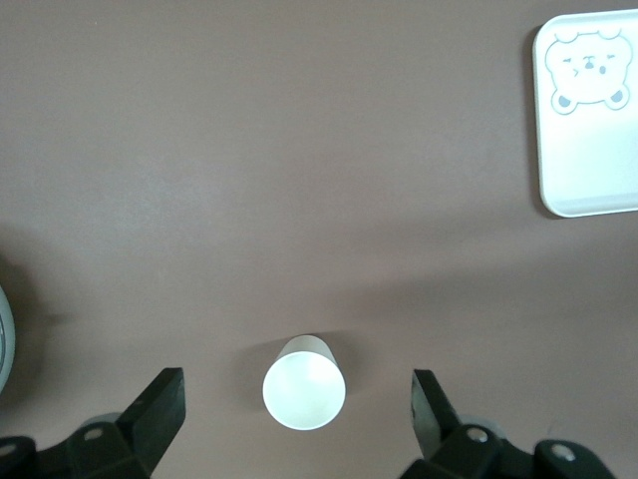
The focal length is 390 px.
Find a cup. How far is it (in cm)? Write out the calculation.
Position in the image: (304, 384)
Opposite edges: (265, 403), (337, 367)
Span in the image = √((337 − 265)² + (403 − 367)²) = 80 px
Actual span ≈ 7.7 cm
Depth = focal length × actual span ÷ span in the image = 390 × 7.7 ÷ 80 = 37.5 cm
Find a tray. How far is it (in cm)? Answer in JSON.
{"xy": [585, 62], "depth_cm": 43.4}
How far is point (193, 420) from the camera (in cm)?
44.3
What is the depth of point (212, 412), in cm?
44.3
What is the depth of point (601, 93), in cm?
43.8
